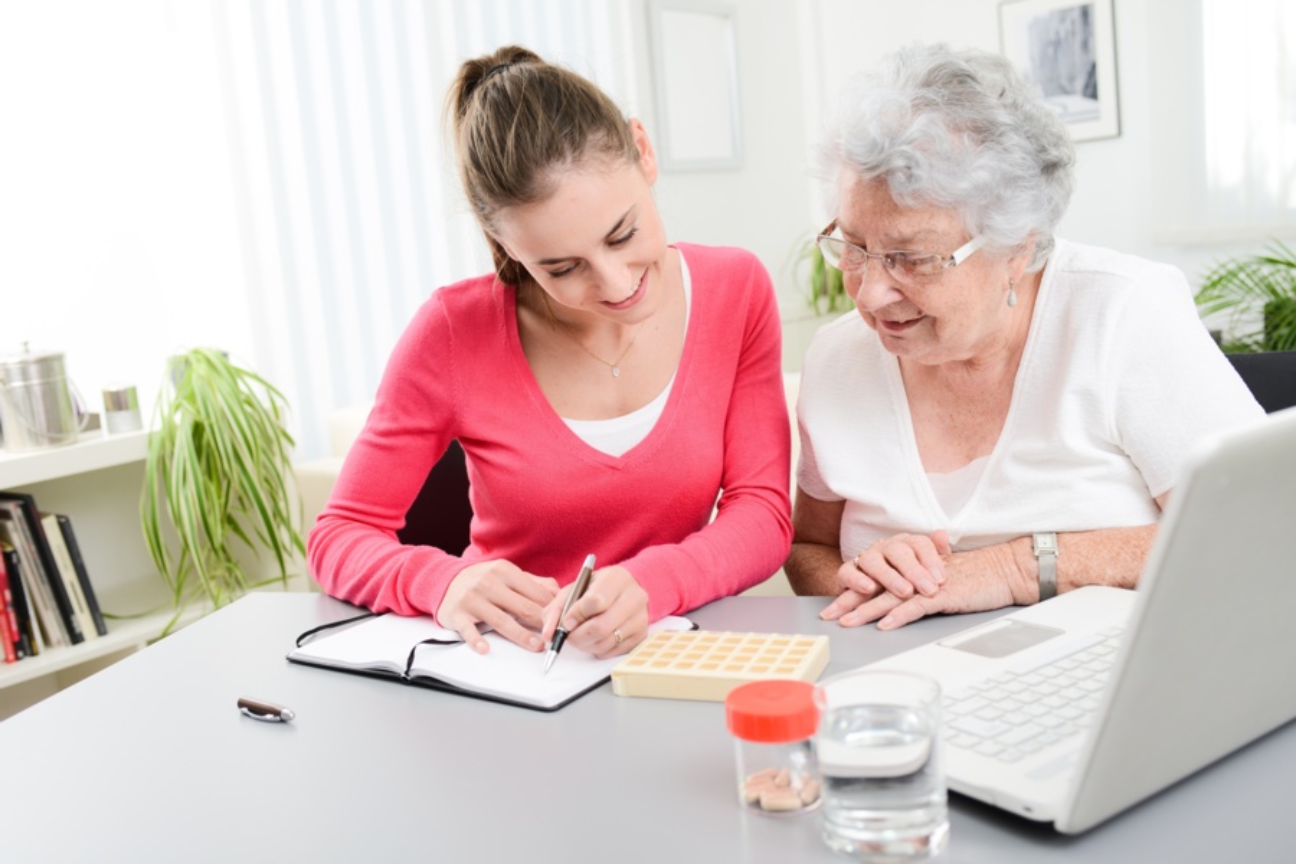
The range from the camera to the eyeglasses at column 890, row 259 is 1.44 meters.
For the laptop keyboard at column 1033, row 700 versus the point at column 575, row 509, the deeper object is the point at column 575, row 509.
From the lens, the book at column 461, row 661 is about 1.35 meters away.
Comparing the weekly pill organizer at column 716, row 663 and the point at column 486, row 451, the smaller distance from the camera belongs to the weekly pill organizer at column 716, row 663.
The distance between the camera and the point at column 748, row 323 comes out to 1.71 meters.
The camera sees the point at column 598, row 290 at a depth of 1.52 meters.
The estimated distance from the eyeglasses at column 890, row 259 to the weekly pill organizer at column 716, row 663 is 0.37 meters.
